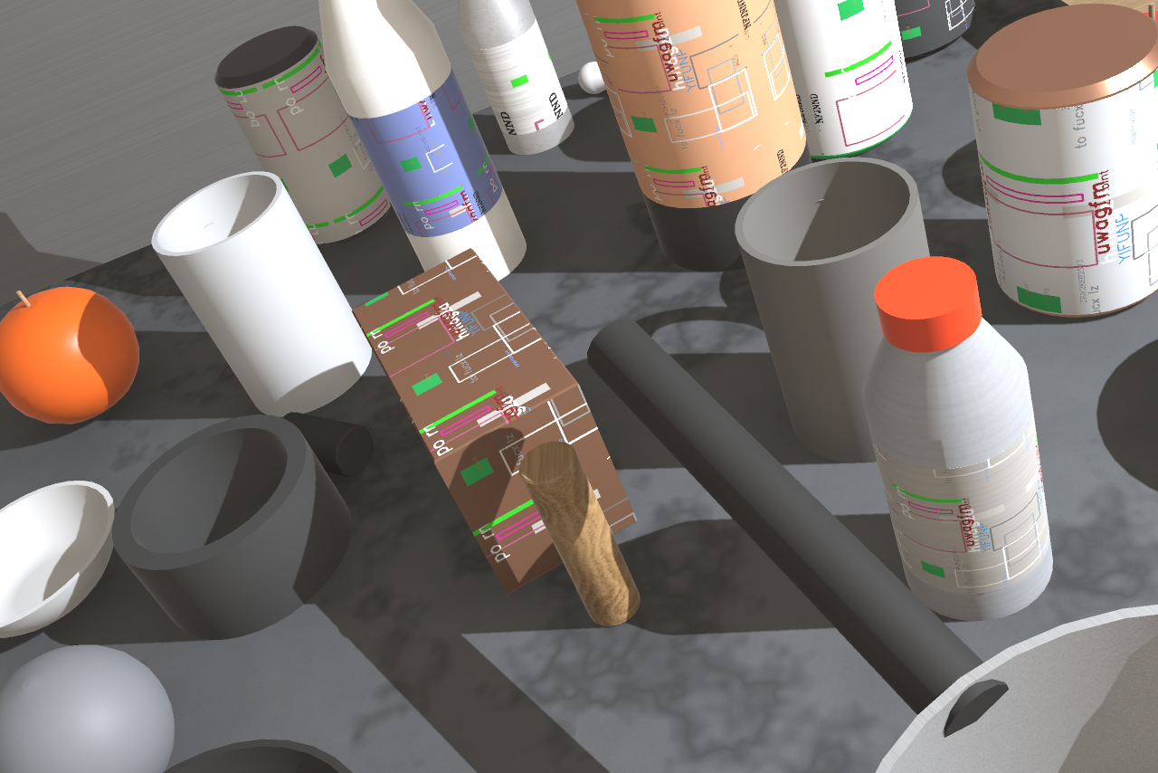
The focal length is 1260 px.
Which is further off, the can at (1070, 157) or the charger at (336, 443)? the charger
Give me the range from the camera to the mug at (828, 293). 18.0 in
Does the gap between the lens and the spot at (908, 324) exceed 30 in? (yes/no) no
